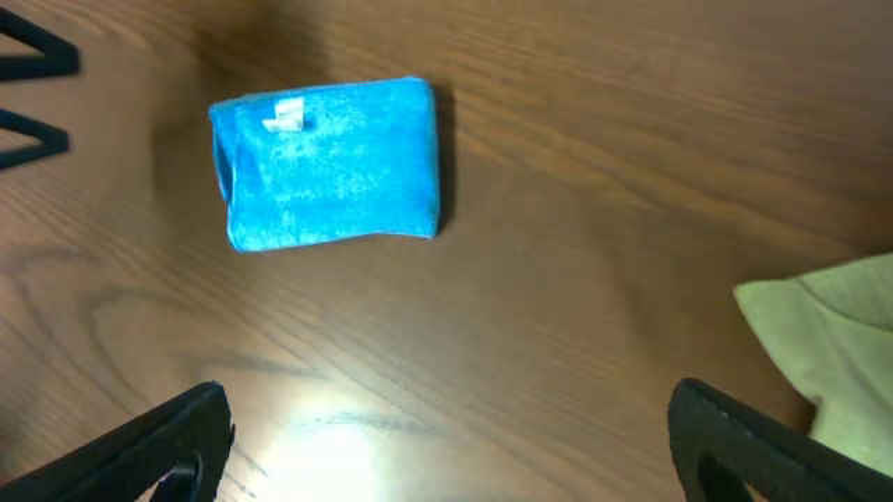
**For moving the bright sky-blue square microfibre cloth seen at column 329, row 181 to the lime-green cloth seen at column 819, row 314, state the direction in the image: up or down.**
Down

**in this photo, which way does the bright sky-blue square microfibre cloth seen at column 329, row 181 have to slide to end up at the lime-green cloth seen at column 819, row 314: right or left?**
Right

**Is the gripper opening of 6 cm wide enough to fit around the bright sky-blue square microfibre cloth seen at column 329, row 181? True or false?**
False

